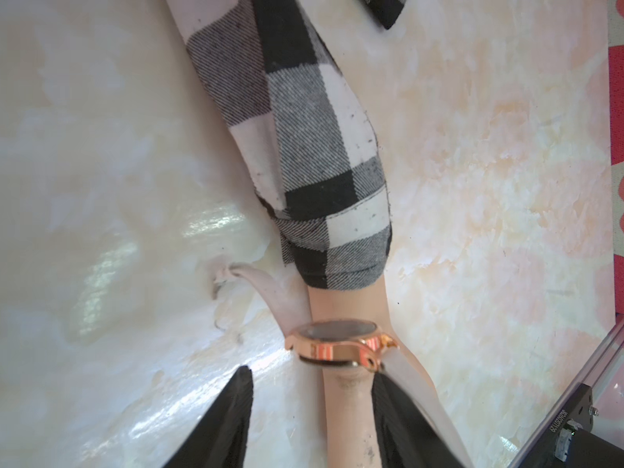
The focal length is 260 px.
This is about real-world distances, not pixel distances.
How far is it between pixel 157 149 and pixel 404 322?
0.623 feet

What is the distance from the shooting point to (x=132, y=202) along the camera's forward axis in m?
0.12

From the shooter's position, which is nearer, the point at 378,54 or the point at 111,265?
the point at 111,265

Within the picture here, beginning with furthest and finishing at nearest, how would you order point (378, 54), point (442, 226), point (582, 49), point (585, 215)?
point (585, 215) → point (582, 49) → point (442, 226) → point (378, 54)

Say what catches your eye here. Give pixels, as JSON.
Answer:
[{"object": "watch", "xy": [334, 344]}]

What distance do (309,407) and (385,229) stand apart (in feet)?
0.39

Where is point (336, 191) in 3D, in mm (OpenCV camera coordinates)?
(10, -16, 104)

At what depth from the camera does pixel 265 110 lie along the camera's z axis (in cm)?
10.0

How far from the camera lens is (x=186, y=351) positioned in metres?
0.13

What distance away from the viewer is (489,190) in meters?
0.24

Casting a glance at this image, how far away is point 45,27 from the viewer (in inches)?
3.93

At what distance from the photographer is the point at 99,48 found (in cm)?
10.8

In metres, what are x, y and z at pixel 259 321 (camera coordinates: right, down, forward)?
(-0.029, 0.046, 0.147)

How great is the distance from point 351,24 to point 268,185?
0.12 metres

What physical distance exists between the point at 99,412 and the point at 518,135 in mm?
380

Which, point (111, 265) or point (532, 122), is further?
point (532, 122)

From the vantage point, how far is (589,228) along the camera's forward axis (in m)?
0.38

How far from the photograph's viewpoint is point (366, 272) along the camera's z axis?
0.12 m
